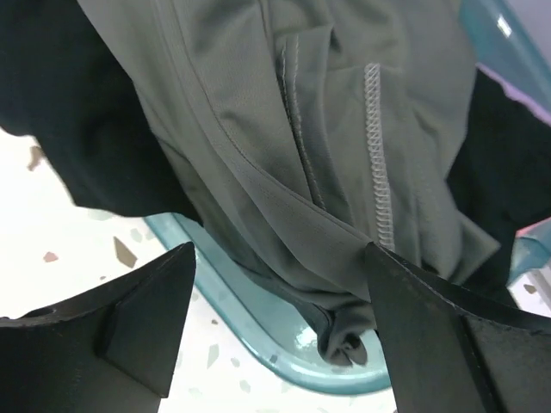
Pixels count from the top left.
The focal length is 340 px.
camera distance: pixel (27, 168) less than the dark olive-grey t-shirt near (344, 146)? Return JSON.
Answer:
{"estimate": false}
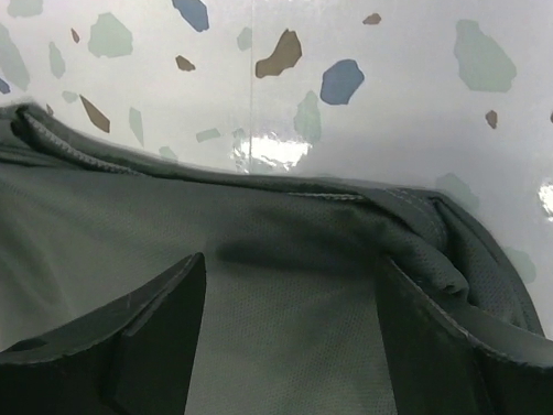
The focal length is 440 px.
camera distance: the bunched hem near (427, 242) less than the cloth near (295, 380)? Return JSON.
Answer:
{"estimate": true}
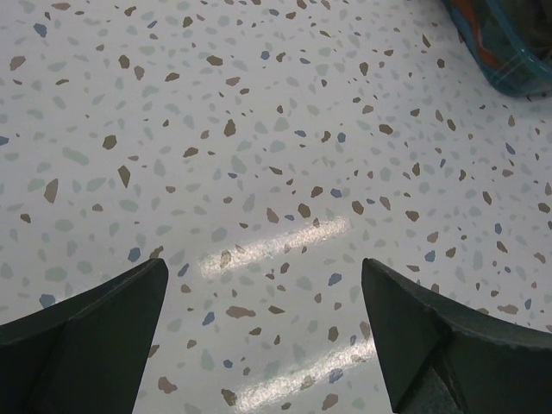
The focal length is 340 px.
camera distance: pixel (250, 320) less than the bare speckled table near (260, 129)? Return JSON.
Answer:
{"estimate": true}
